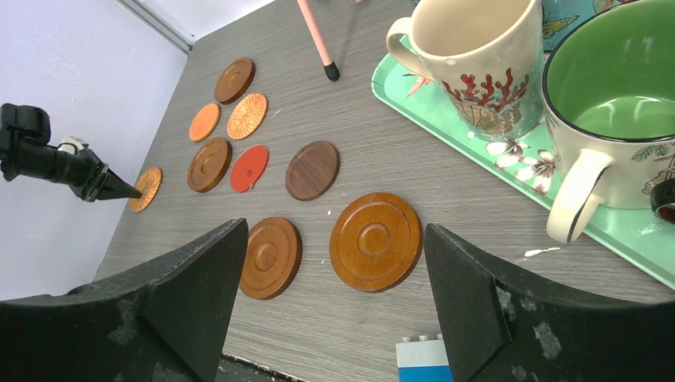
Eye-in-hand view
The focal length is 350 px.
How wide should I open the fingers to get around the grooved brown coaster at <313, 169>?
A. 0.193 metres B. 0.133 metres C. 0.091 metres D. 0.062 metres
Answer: C. 0.091 metres
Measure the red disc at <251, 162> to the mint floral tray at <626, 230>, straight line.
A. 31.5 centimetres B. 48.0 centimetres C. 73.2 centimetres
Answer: B. 48.0 centimetres
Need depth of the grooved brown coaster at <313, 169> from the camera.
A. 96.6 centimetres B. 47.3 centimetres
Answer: B. 47.3 centimetres
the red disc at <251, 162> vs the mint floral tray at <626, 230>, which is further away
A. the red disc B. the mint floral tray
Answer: A. the red disc
